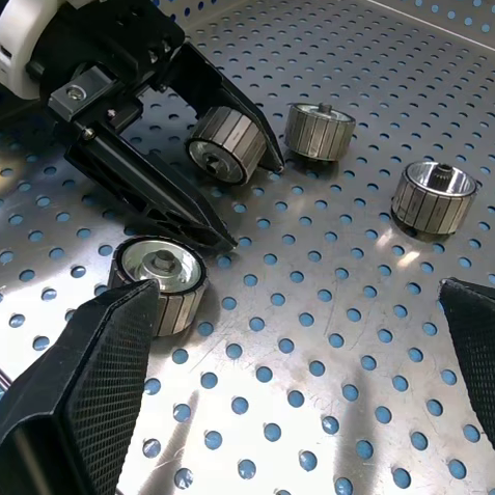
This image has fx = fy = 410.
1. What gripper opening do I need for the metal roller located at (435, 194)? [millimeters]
The metal roller located at (435, 194) measures 36 millimeters across.
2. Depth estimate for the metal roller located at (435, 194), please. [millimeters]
Seen from the camera, the metal roller located at (435, 194) lies at a depth of 191 millimeters.
